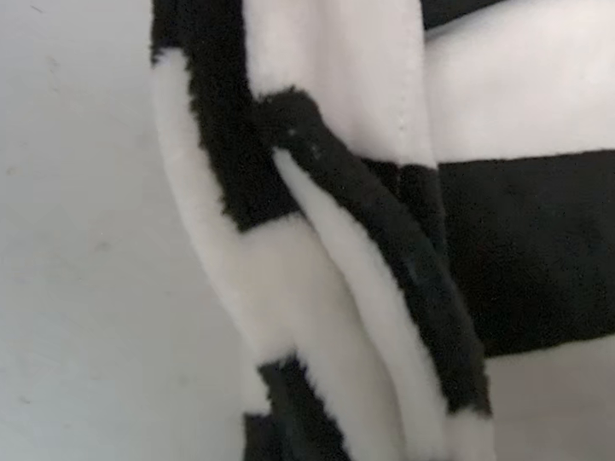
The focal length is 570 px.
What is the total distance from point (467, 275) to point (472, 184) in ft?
0.093

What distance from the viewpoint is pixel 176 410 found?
161mm

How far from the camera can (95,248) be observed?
6.55 inches

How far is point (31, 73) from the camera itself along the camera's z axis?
173 mm

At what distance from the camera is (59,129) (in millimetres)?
171

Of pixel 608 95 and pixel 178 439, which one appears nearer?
pixel 178 439

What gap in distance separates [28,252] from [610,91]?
0.632 feet

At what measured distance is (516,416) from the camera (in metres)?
0.166

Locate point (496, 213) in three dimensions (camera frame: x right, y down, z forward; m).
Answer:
(0.062, -0.005, 0.177)

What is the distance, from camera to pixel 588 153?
0.617 ft

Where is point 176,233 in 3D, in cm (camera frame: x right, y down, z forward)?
(-3.4, 0.0, 17.0)

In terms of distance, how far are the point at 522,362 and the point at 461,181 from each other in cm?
5.6

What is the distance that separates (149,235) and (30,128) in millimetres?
41

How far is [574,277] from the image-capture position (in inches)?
6.94

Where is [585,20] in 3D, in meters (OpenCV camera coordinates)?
(0.103, -0.072, 0.192)

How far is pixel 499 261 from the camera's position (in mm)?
173

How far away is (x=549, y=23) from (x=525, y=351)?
0.354 ft

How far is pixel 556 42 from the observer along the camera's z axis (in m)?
0.190
